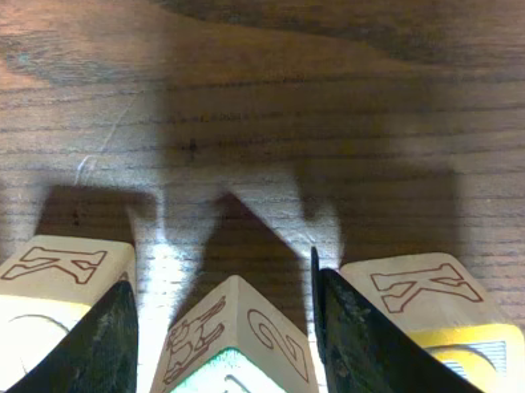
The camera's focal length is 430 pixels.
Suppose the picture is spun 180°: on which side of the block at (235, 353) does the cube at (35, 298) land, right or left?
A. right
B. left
A. right

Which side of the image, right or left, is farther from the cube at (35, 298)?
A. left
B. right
B. right

